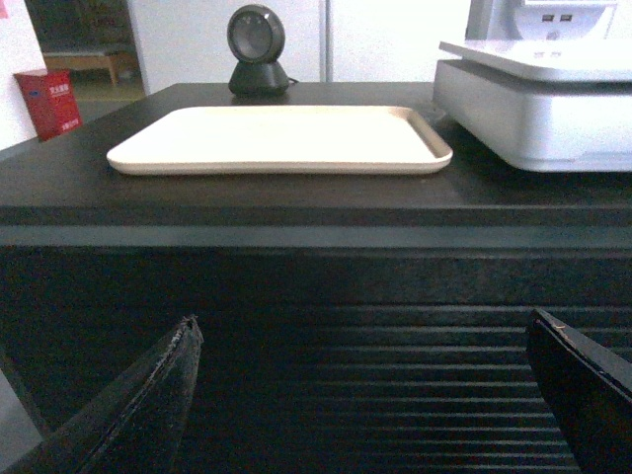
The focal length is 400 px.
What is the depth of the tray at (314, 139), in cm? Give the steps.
Actual size ~ 31.2 cm
Opposite edges: (125, 140), (441, 139)
Size in pixels = sqrt((441 - 125)**2 + (140 - 139)**2) = 316 px
Distance = focal length * actual size / size in pixels = 400 * 31.2 / 316 = 39.5 cm
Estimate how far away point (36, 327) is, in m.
0.34
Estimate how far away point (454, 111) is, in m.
0.44
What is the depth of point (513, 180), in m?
0.33
